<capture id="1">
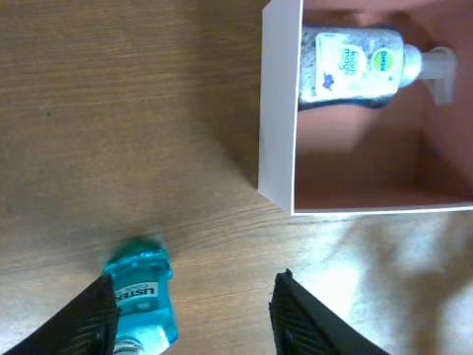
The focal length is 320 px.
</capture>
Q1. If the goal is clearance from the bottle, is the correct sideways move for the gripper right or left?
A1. Left.

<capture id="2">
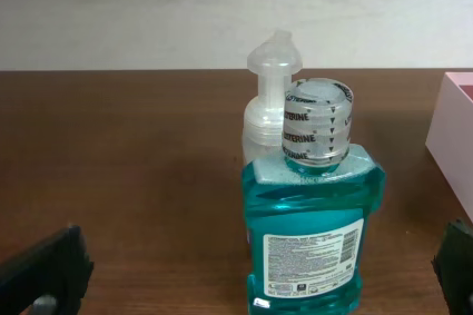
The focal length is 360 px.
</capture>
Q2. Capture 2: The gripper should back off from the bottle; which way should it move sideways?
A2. Left.

